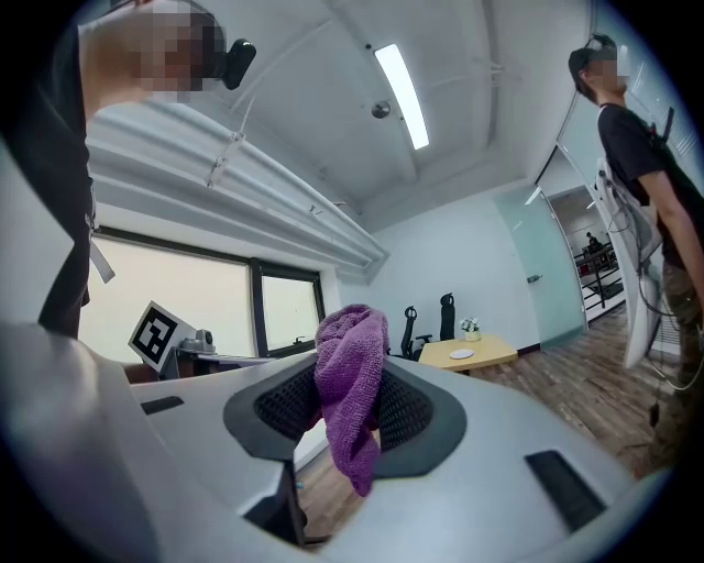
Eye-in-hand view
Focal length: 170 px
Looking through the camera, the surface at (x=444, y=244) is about 2.32m away.
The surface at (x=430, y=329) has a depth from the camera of 2.29m.
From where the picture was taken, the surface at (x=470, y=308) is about 2.02m away.
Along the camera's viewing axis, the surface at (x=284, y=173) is 0.94m out.
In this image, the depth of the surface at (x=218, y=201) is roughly 1.01m.
